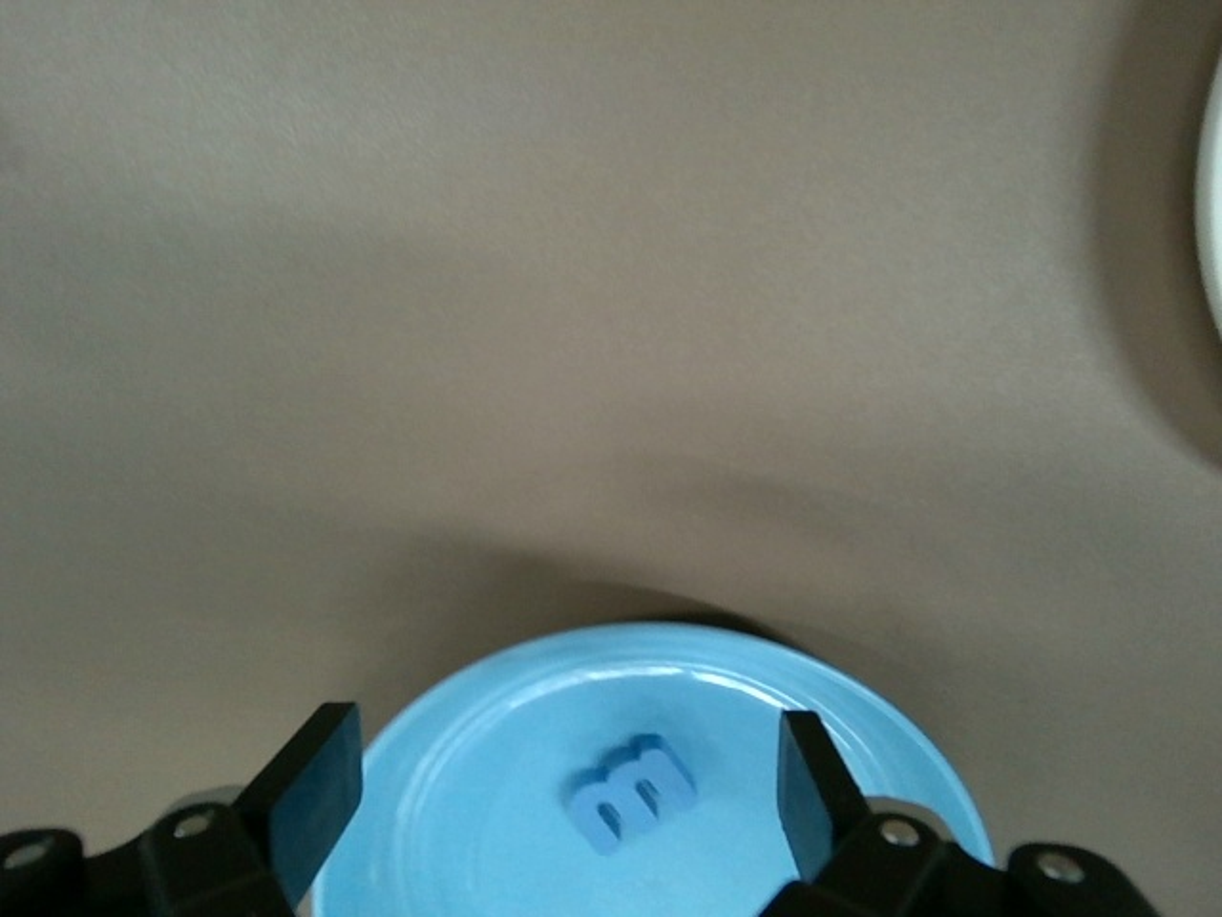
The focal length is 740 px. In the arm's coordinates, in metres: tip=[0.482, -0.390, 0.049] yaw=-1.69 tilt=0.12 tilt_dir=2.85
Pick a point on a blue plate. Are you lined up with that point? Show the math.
Blue plate: at (468, 830)
Going straight down, the gripper lands at: (582, 662)
Offset right in the picture ≈ -0.038 m
Offset up in the picture ≈ -0.061 m
Picture right, in the arm's axes = (cos(yaw), sin(yaw)) = (cos(-1.69), sin(-1.69)) = (-0.119, -0.993)
Picture up, in the arm's axes = (-sin(yaw), cos(yaw)) = (0.993, -0.119)
Move = offset right * picture right + offset up * picture up = -0.038 * (-0.119, -0.993) + (-0.061) * (0.993, -0.119) = (-0.056, 0.045) m
Goal = tip + move = (0.482, -0.390) + (-0.056, 0.045) = (0.426, -0.345) m
Distance to move = sqrt((-0.056)^2 + 0.045^2) = 0.072 m
Lined up (within 0.02 m)? 0.072 >= 0.02, so no
